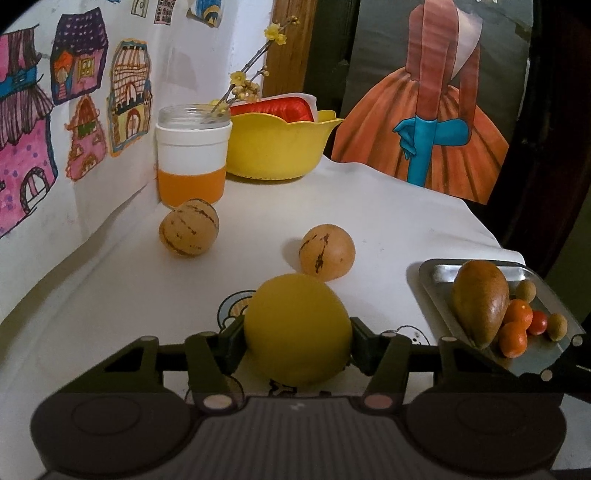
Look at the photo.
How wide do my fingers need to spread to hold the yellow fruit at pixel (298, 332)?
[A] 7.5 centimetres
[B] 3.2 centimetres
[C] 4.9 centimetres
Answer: C
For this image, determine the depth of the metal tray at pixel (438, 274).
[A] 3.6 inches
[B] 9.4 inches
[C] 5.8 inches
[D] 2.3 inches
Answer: B
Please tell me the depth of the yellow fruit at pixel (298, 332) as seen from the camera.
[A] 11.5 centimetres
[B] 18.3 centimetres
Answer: A
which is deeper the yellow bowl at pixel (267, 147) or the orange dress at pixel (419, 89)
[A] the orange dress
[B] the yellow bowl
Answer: A
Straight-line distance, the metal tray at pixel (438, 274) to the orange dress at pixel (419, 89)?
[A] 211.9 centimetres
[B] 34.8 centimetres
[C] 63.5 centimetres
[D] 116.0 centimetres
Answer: C
